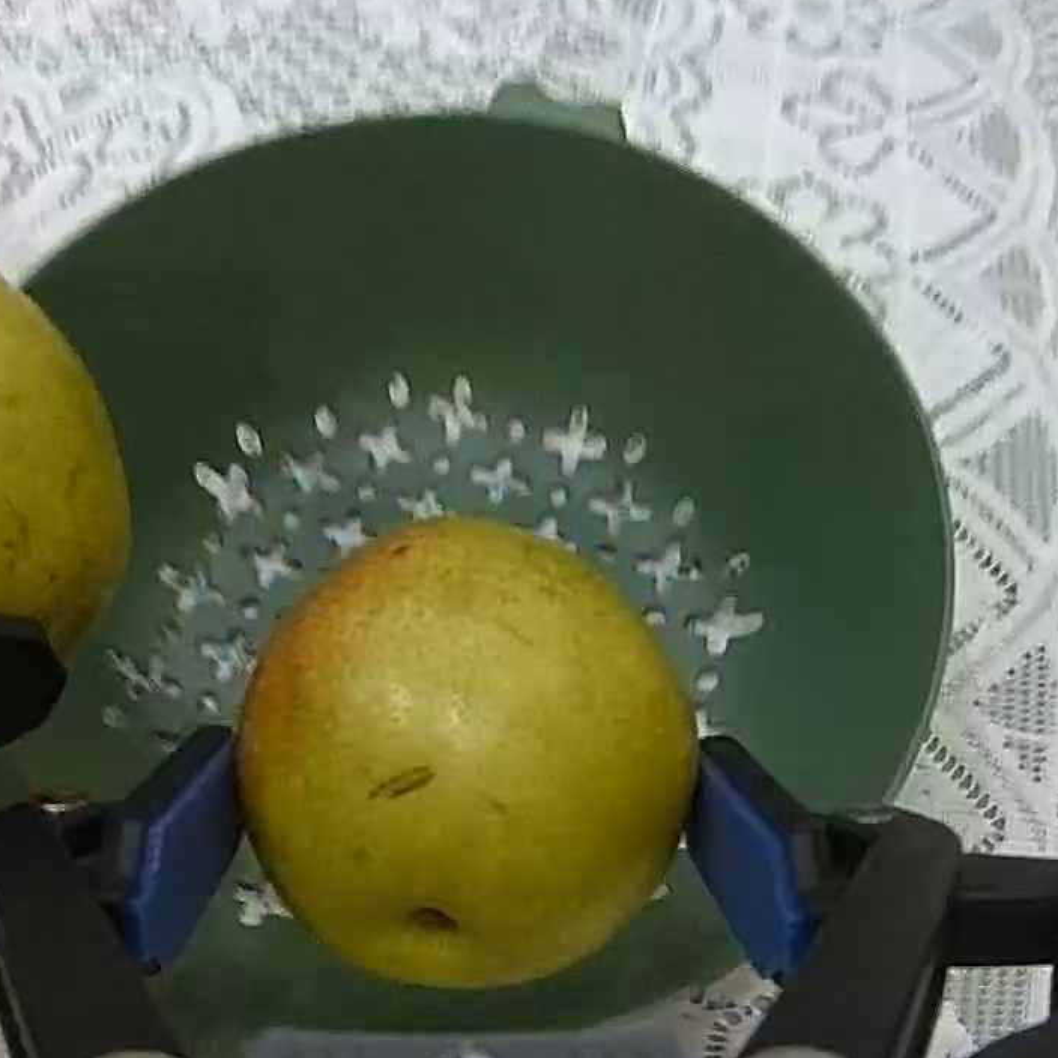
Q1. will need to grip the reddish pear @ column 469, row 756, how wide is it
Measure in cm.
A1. 5.5 centimeters

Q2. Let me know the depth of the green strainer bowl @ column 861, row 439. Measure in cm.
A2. 21.1 centimeters

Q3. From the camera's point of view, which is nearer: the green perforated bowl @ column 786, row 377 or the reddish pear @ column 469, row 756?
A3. the reddish pear

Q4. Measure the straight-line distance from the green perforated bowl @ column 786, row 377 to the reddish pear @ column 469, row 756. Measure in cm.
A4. 14.1 centimeters

